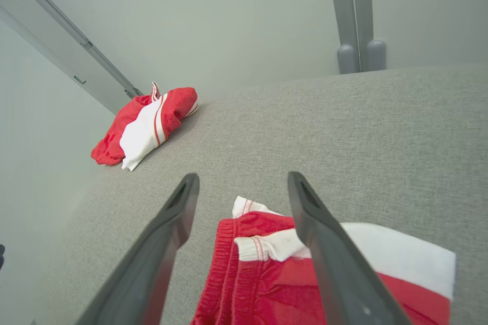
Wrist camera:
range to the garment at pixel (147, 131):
0.382 m.
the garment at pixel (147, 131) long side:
0.173 m.
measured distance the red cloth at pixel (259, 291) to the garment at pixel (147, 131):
0.312 m.
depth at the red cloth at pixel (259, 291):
0.164 m.
